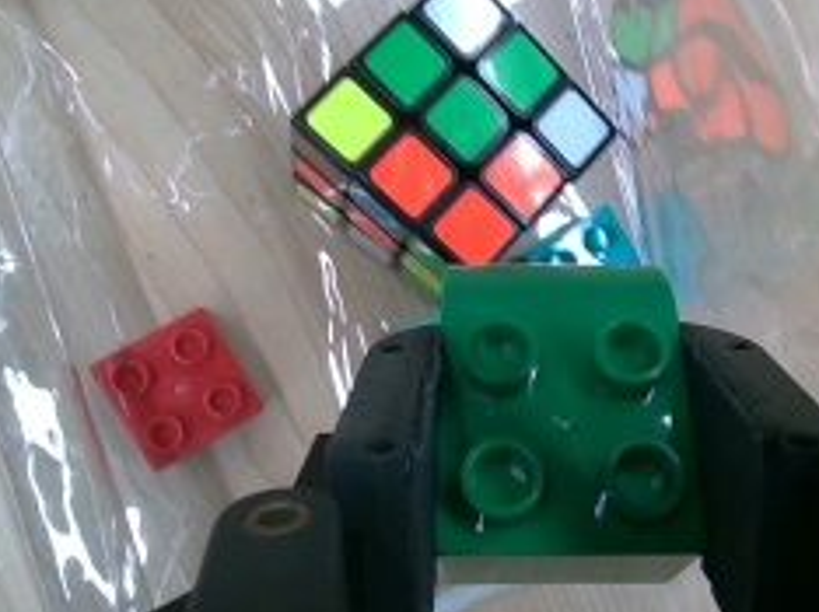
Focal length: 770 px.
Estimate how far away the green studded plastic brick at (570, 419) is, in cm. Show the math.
Real size: about 3.7 cm
Edges: (570, 267), (570, 554)
Size in pixels = 554 - 267 = 287 px
Depth = focal length * real size / size in pixels = 770 * 3.7 / 287 = 9.9 cm
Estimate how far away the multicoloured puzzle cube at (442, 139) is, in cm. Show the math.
Real size: about 5.3 cm
Edges: (361, 58), (529, 226)
Size in pixels = sqrt((529 - 361)^2 + (226 - 58)^2) = 238 px
Depth = focal length * real size / size in pixels = 770 * 5.3 / 238 = 17.1 cm
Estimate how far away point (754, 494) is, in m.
0.074
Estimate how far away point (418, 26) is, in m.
0.173
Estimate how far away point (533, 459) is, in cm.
8.6
